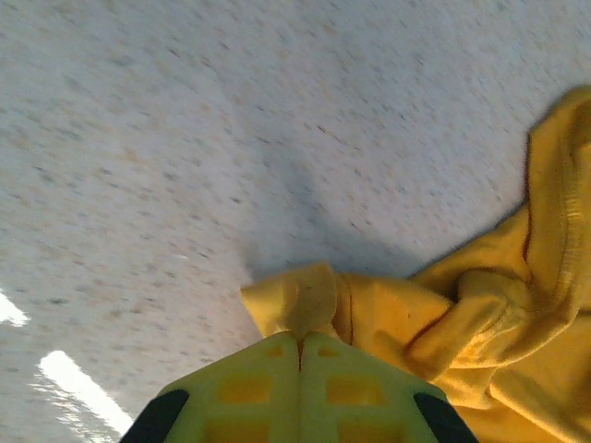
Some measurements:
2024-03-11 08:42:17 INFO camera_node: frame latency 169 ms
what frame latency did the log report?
169 ms
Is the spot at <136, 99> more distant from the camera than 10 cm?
Yes
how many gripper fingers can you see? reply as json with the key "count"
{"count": 2}
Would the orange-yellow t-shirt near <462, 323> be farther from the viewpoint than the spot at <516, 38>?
No
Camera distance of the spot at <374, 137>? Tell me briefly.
The spot at <374, 137> appears at a camera distance of 21.6 cm.
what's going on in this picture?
a gripper with yellow-green fingers is at the edge of a crumpled piece of fabric lying on a pale speckled surface.
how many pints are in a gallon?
there are 8 pints in a gallon.
